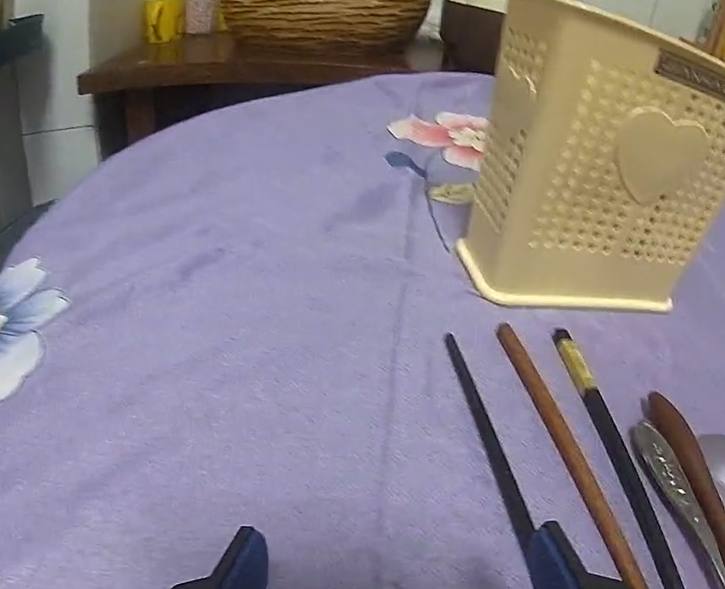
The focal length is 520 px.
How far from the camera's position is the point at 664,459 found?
17.9cm

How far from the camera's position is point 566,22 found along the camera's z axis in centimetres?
17.4

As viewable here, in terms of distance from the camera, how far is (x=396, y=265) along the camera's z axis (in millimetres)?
274

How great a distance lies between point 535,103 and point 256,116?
12.56 inches

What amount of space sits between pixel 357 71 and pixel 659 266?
620 mm

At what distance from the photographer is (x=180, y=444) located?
0.561 ft

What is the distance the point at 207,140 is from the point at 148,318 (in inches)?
9.18

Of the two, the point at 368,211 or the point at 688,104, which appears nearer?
the point at 688,104

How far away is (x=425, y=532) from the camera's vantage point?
0.153m

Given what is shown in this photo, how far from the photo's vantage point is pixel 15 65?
0.728m

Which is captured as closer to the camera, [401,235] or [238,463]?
[238,463]

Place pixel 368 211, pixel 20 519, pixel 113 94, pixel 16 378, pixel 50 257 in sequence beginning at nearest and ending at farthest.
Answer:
1. pixel 20 519
2. pixel 16 378
3. pixel 50 257
4. pixel 368 211
5. pixel 113 94

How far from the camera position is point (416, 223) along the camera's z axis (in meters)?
0.314

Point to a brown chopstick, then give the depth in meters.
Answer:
[561, 439], 0.187 meters

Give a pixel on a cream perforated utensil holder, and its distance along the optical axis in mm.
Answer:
[610, 172], 217 mm

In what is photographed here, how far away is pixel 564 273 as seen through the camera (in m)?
0.255

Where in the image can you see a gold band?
(576, 364)

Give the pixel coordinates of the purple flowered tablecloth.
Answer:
(247, 340)

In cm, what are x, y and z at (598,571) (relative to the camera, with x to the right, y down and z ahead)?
(8.0, 9.1, 14.3)

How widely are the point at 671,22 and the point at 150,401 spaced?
1474 millimetres

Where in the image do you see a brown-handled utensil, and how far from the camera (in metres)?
(693, 468), 0.173 metres

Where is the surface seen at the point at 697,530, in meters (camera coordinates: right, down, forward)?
(0.129, 0.085, 0.152)

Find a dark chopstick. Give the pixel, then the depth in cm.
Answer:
[486,425], 19.2 cm
